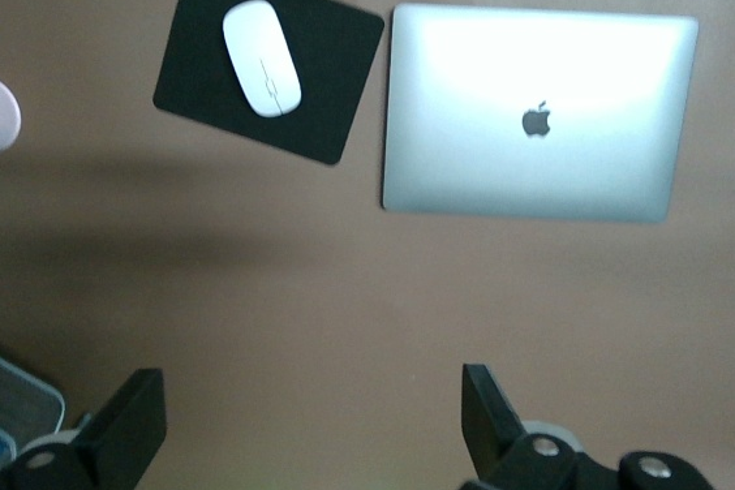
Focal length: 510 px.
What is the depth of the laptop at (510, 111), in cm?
52.2
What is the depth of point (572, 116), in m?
0.51
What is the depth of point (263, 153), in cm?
53.6
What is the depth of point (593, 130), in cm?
51.5
